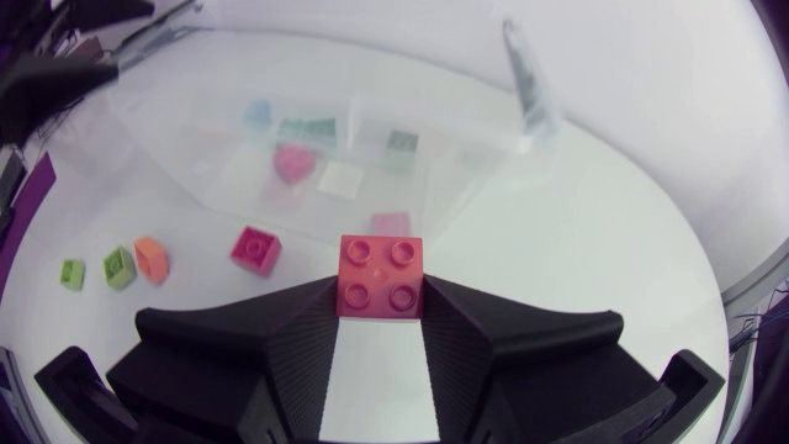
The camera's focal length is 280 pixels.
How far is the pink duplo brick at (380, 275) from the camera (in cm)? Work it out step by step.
Physical size ≈ 2.9 cm
Opposite edges: (378, 319), (382, 236)
Size in pixels = √((382 − 378)² + (319 − 236)²) = 83 px
Depth = focal length × physical size ÷ size in pixels = 280 × 2.9 ÷ 83 = 9.8 cm
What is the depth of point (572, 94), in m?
0.379
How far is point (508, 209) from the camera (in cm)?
28.0
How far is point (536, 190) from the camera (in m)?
0.300
